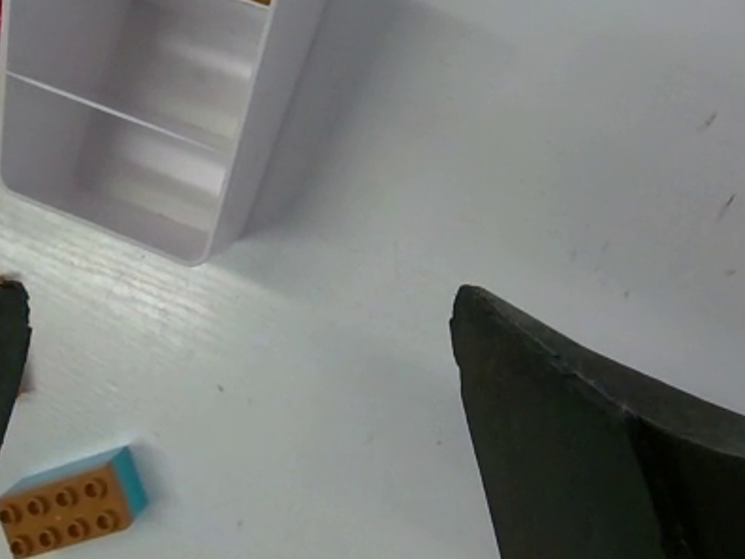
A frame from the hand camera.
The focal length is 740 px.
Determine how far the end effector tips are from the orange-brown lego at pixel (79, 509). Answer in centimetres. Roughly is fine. Close to 25cm.
